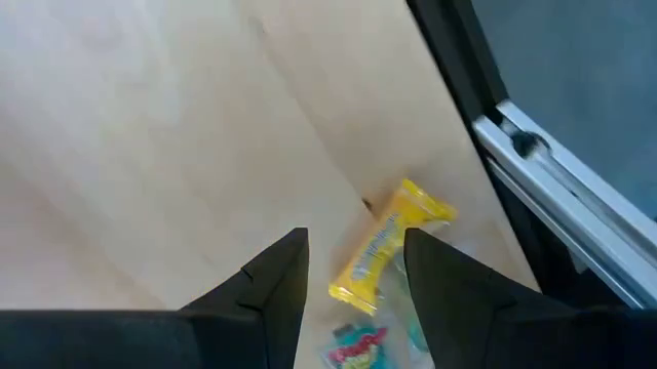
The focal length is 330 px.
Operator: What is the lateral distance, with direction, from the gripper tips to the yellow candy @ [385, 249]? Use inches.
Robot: 0.5 to the right
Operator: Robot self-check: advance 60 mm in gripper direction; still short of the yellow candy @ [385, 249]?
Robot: No.
